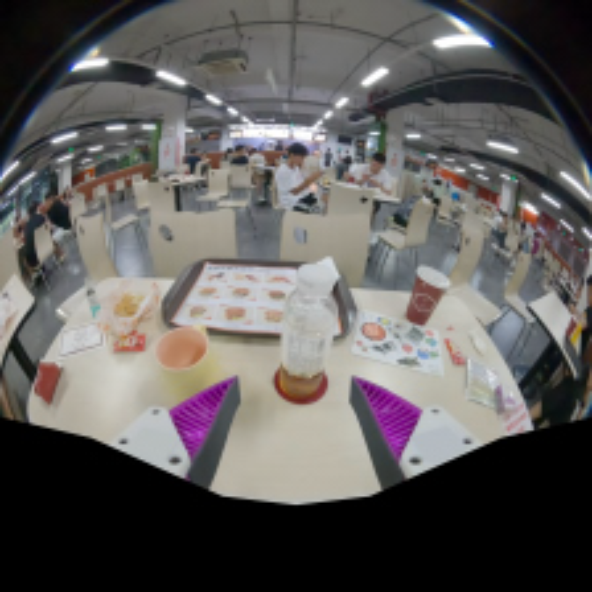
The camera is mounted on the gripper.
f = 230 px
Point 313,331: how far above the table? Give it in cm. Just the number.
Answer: 14.7
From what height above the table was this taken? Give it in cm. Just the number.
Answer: 32.9
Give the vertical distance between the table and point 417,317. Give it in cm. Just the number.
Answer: 1.6
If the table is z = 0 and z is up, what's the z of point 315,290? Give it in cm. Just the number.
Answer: 19.6
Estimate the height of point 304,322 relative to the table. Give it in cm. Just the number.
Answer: 15.7
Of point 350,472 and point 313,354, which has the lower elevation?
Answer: point 350,472
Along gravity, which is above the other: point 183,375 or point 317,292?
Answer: point 317,292
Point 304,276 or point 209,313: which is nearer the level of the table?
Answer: point 209,313
